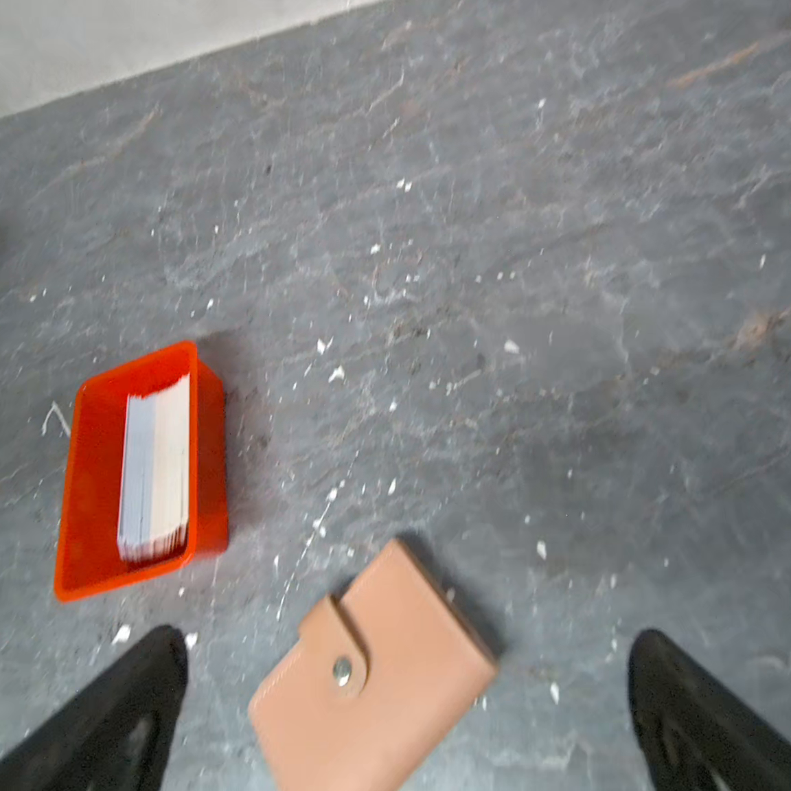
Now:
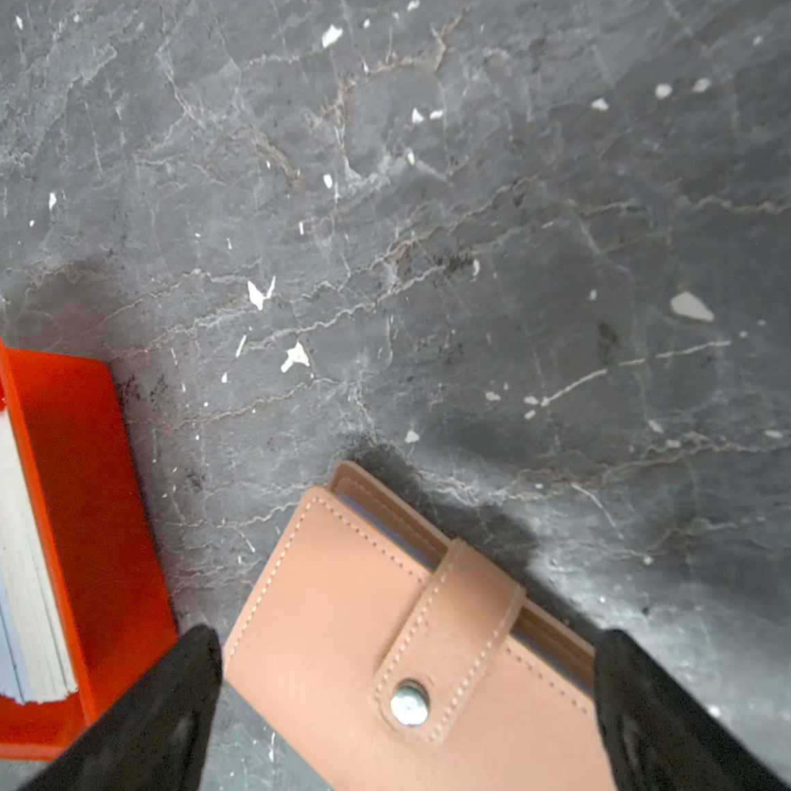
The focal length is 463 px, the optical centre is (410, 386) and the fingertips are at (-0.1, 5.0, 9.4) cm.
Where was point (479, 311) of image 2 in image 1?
[429, 350]
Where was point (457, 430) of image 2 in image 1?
[415, 401]
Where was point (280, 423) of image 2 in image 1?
[323, 406]
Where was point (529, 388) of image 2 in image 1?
[448, 380]
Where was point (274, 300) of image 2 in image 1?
[330, 348]
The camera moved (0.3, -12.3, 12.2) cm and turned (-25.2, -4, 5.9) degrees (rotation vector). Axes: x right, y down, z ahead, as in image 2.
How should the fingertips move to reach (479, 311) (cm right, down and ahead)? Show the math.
Same point in image 1: (429, 350)
Lens distortion: small
Without the rotation = (429, 350) rotated by (25.2, 4, -5.9) degrees = (451, 118)
Parallax in y = 118 - 311 = -193 px
Pixels from centre = 118 - 386 = -268 px
Depth = (focal length * move down - pixels from centre * move ahead) / parallax = (463 * (-12.3) - (-268) * 12.2) / (-193) = (-5694.9 - (-3269.6)) / (-193) = -2425.3 / (-193) = 12.6 cm
Right of the camera = (x - centre x) * depth / focal length = (479 - 410) * 12.6 / 463 = 1.9 cm
Down from the camera = (y - centre y) * depth / focal length = (311 - 386) * 12.6 / 463 = -2.0 cm
Offset = (right, down, depth) - fingertips = (1.9, -2.0, 12.6) - (-0.1, 5.0, 9.4) = (2.0, -7.0, 3.2) cm
Is that point where the fingertips would close? no
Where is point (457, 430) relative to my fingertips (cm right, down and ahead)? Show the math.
Same point in image 1: (415, 401)
Lens distortion: small
Without the rotation = (415, 401) rotated by (25.2, 4, -5.9) degrees = (440, 184)
Parallax in y = 184 - 430 = -246 px
Pixels from centre = 184 - 386 = -202 px
Depth = (focal length * move down - pixels from centre * move ahead) / parallax = (463 * (-12.3) - (-202) * 12.2) / (-246) = (-5694.9 - (-2464.4)) / (-246) = -3230.5 / (-246) = 13.1 cm
Right of the camera = (x - centre x) * depth / focal length = (457 - 410) * 13.1 / 463 = 1.3 cm
Down from the camera = (y - centre y) * depth / focal length = (430 - 386) * 13.1 / 463 = 1.2 cm
Offset = (right, down, depth) - fingertips = (1.3, 1.2, 13.1) - (-0.1, 5.0, 9.4) = (1.4, -3.8, 3.7) cm
Is that point where the fingertips would close? no
